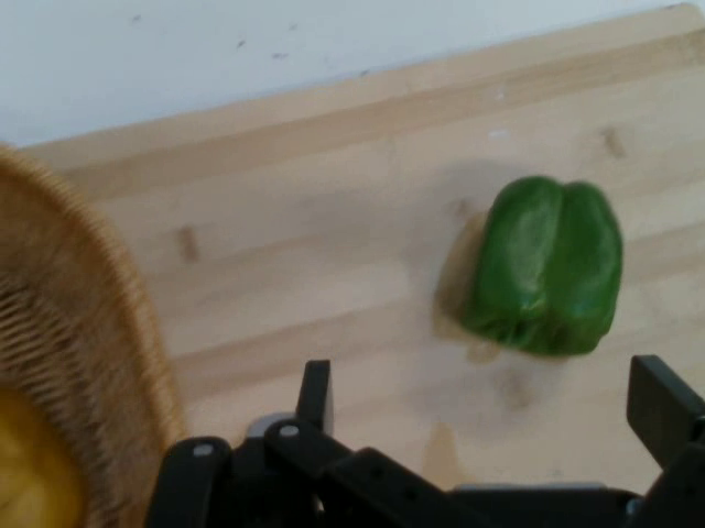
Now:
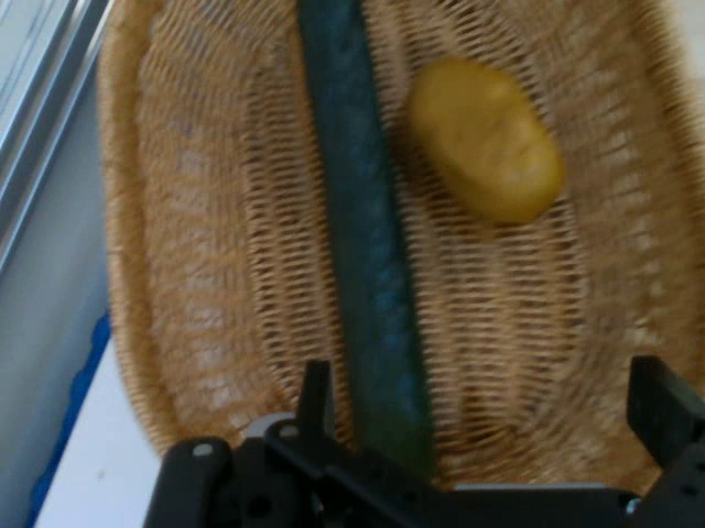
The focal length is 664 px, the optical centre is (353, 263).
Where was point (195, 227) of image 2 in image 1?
out of view
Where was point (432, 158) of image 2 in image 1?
out of view
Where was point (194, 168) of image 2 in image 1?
out of view
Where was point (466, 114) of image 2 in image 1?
out of view
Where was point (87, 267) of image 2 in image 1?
out of view
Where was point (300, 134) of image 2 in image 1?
out of view
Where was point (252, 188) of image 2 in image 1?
out of view
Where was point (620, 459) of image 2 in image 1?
out of view
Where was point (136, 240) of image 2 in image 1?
out of view
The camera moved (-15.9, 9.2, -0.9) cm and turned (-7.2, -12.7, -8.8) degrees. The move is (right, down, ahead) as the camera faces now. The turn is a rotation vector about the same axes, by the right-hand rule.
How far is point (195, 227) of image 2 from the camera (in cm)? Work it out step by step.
In image 1: out of view, so can't triangulate
Depth by eye: about 34.2 cm
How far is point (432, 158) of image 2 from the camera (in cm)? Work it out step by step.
In image 1: out of view, so can't triangulate
Depth by eye: about 30.9 cm
